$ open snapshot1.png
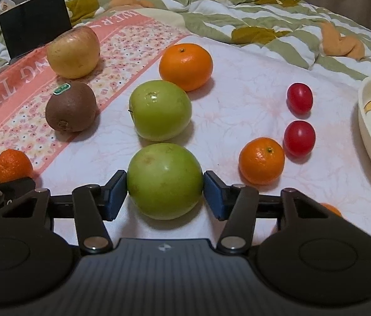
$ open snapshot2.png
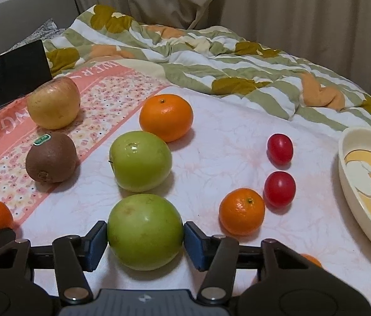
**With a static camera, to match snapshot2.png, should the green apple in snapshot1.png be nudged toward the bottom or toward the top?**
toward the bottom

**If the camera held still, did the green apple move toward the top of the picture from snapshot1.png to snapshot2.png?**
no

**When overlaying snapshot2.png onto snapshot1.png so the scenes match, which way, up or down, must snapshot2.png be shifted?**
up

